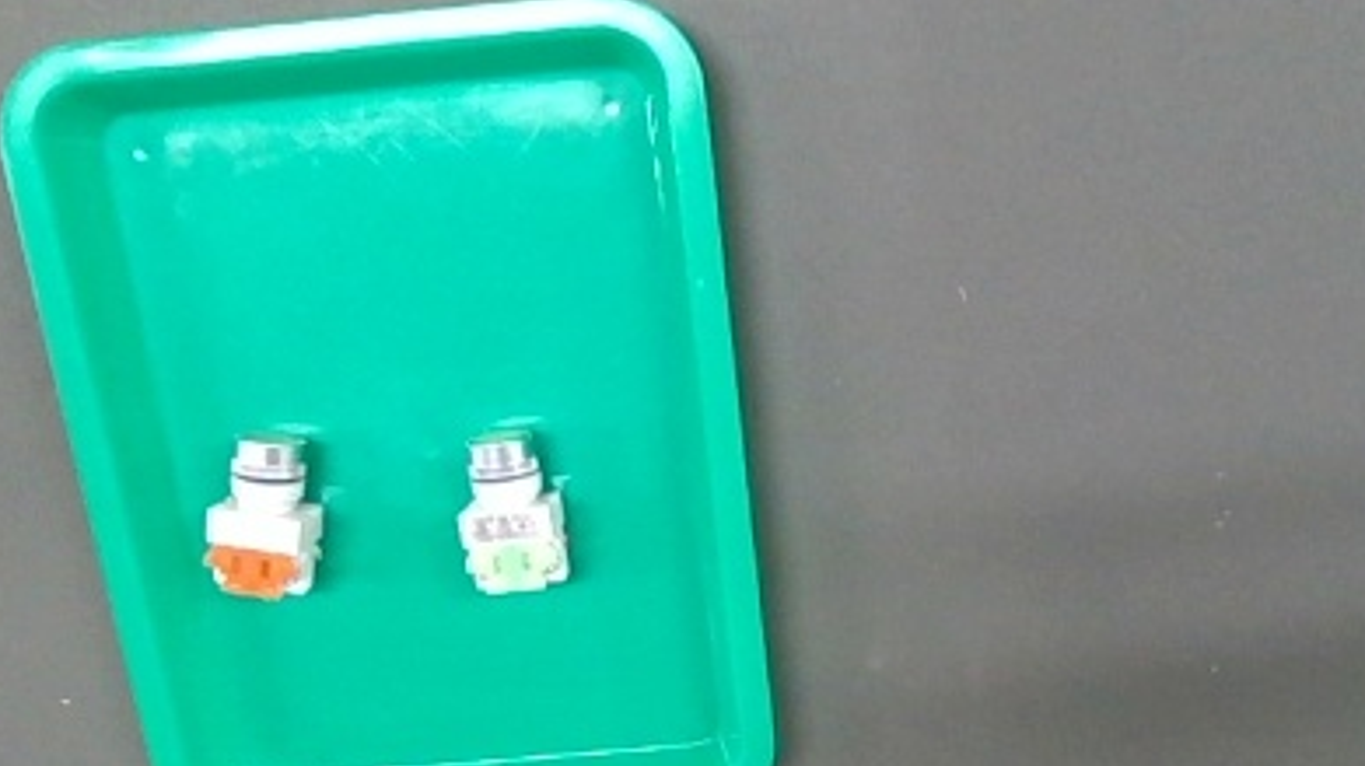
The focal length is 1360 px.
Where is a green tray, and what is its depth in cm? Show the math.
Location: (383, 239)
Opposite edges: (79, 465), (736, 395)
Size in pixels = √((736 − 79)² + (465 − 395)²) = 661 px
True size ≈ 26.4 cm
Depth = focal length × true size / size in pixels = 1360 × 26.4 / 661 = 54.3 cm
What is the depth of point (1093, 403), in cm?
55.8
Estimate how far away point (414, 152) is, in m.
0.53
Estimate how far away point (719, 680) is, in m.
0.58
